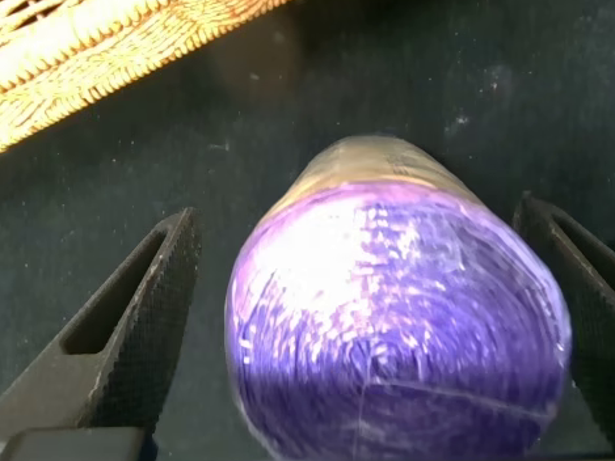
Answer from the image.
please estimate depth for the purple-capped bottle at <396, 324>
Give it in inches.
About 2.5 in.
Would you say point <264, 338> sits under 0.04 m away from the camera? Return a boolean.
False
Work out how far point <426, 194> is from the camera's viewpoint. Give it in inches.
About 2.5 in.
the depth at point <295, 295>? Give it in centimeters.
About 6.7 cm.
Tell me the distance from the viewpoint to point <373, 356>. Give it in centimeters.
About 6.5 cm.
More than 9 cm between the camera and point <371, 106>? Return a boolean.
True
